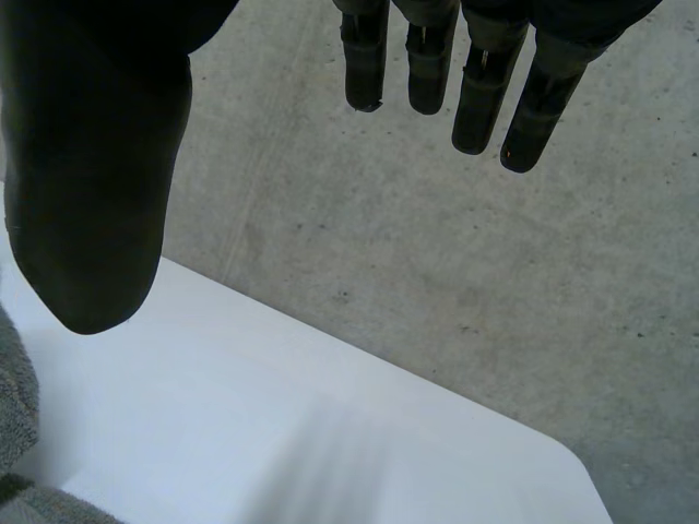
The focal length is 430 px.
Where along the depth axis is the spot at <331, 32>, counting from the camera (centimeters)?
Roughly 64.2 cm.

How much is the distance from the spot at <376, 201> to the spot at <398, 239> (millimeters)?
Around 69 mm.

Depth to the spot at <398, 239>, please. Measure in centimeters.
It's roughly 68.3 cm from the lens.

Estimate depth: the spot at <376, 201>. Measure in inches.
Roughly 26.7 in from the viewpoint.

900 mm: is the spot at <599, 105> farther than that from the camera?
no

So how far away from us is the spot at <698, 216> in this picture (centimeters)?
I'd say 58.7 cm.

